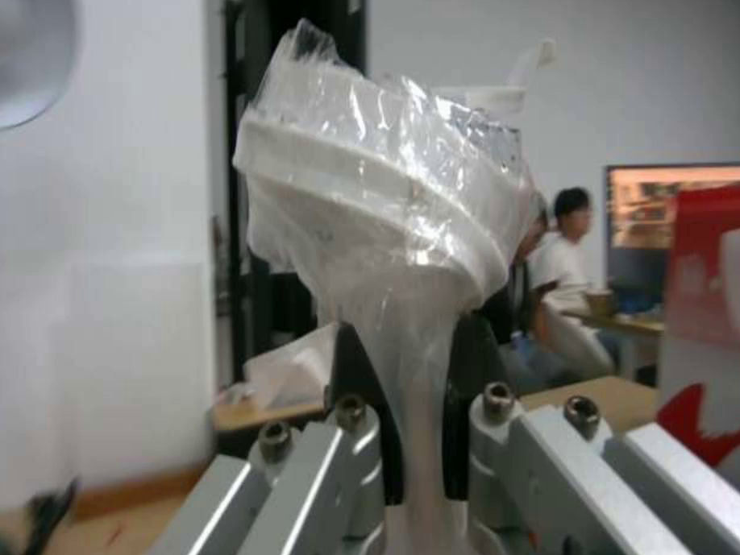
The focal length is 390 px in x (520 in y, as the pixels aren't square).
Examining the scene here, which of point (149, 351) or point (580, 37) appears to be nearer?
point (149, 351)

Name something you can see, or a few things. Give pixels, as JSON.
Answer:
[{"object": "cup", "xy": [374, 225]}]

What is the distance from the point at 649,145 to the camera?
250.8 cm

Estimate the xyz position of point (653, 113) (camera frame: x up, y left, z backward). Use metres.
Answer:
(0.782, -1.807, -2.465)

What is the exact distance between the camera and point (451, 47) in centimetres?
223.7

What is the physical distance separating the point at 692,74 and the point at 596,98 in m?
0.654

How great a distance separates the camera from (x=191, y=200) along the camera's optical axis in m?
0.566

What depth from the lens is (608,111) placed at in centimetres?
242.1

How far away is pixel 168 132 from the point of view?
21.51 inches

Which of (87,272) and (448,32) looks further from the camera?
(448,32)

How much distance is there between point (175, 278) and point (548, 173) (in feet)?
7.887

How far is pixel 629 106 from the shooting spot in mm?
2434

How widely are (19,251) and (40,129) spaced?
132 mm

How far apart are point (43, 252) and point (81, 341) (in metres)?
0.104

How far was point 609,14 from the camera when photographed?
2311 mm

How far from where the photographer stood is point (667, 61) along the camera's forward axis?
2.405 meters

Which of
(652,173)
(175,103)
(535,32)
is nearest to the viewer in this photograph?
(175,103)

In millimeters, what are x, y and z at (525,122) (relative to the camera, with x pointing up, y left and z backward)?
(708, -953, -2382)
